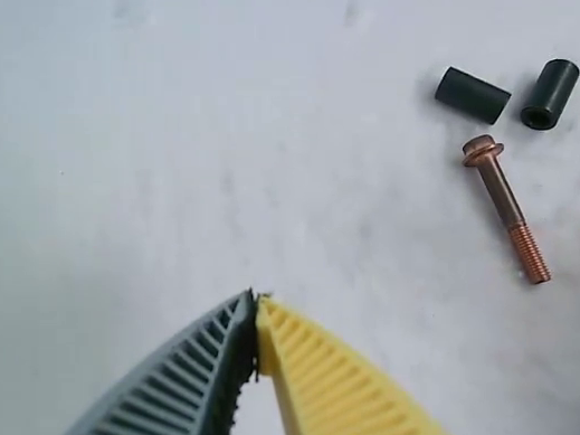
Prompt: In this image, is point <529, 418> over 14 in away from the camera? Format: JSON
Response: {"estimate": false}

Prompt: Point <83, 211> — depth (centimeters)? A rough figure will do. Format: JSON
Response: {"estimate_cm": 26}

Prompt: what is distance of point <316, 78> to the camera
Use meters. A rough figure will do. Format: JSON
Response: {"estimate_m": 0.29}

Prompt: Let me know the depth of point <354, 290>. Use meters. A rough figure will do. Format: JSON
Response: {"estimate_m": 0.23}

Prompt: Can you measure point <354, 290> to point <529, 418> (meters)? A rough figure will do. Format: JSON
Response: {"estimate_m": 0.09}

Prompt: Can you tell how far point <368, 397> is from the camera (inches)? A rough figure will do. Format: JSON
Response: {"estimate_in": 4}

